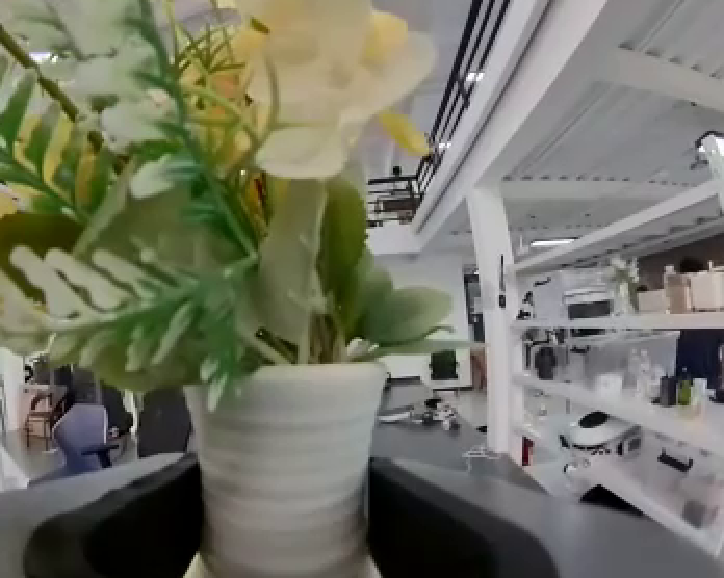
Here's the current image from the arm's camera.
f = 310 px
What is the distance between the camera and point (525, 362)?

about 275.3 centimeters

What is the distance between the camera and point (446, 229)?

about 437.8 centimeters

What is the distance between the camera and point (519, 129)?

about 194.9 centimeters

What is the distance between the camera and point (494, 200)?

about 285.3 centimeters

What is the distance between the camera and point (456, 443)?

about 296.9 centimeters

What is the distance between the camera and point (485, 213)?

about 285.9 centimeters

